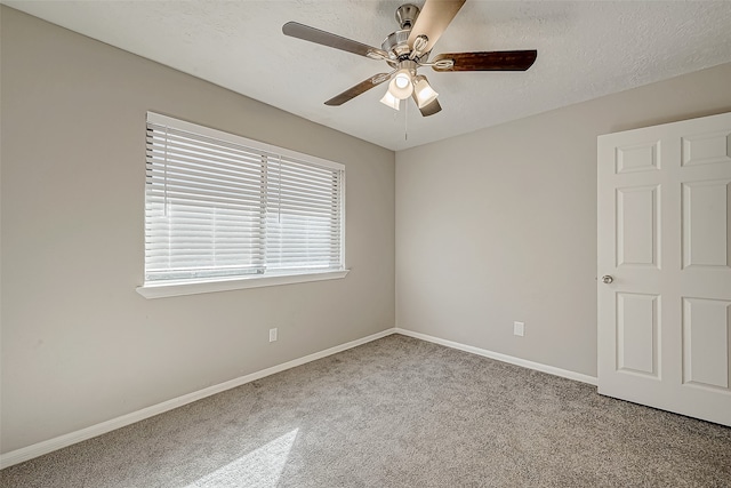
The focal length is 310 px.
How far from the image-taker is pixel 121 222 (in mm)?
2027

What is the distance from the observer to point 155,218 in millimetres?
2193

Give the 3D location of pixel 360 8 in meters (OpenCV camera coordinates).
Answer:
(-0.03, -1.27, 1.66)

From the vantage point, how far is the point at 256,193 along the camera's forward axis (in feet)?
8.99

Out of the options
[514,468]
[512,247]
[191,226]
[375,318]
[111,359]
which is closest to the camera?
[514,468]

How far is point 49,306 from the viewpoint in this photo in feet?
5.86

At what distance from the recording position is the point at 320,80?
7.79ft

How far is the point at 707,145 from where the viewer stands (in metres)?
2.09

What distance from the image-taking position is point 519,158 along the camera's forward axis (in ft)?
10.1

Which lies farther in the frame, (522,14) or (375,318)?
(375,318)

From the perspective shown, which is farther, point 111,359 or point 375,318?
point 375,318

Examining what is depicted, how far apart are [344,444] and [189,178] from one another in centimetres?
214

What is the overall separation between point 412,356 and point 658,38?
312 cm

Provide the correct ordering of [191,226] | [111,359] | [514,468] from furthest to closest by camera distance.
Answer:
1. [191,226]
2. [111,359]
3. [514,468]

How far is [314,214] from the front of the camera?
325cm

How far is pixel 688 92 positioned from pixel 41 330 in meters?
4.56

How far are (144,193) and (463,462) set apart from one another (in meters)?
2.63

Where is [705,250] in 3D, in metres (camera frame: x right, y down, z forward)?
(2.33, 0.05, 2.11)

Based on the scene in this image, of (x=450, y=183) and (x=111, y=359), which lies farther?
(x=450, y=183)

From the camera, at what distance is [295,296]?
9.99ft

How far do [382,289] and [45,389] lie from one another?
3.03 metres

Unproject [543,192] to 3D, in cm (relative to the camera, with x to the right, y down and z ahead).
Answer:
(170, -49, 293)

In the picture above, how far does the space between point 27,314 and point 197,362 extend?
102cm
